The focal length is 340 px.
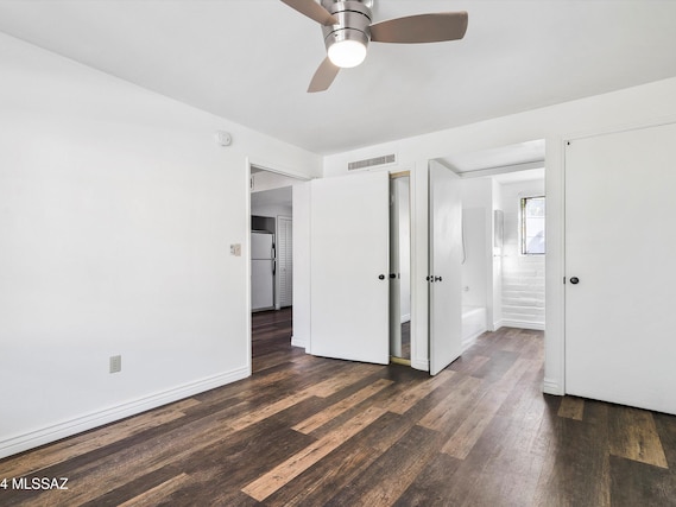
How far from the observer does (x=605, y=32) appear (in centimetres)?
189

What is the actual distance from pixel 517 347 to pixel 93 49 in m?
4.89

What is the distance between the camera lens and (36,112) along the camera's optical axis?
2.15m

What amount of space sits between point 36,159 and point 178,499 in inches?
83.8

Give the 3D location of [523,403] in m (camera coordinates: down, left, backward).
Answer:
(1.17, -1.45, -2.65)

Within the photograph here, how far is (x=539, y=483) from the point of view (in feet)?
5.59

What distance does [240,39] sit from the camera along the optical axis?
201 centimetres

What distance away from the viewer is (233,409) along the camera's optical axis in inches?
104

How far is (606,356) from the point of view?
2.61 m

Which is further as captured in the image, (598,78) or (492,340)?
(492,340)

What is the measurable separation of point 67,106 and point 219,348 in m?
2.13

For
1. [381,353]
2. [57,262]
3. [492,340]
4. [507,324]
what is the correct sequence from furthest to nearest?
[507,324], [492,340], [381,353], [57,262]

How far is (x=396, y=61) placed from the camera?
220 centimetres

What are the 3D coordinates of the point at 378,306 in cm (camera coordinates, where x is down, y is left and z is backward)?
(57, -43, -362)

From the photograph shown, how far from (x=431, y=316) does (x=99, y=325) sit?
107 inches

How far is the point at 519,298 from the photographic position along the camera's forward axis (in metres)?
5.35

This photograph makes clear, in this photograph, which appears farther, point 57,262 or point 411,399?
point 411,399

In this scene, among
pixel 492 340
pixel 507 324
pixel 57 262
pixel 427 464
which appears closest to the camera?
pixel 427 464

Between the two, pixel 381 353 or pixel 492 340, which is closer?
pixel 381 353

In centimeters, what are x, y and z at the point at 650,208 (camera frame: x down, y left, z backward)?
(-33, -227, -244)

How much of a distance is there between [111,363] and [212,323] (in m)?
0.81

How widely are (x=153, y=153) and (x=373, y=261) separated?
7.33 ft

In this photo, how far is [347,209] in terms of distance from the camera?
12.6ft
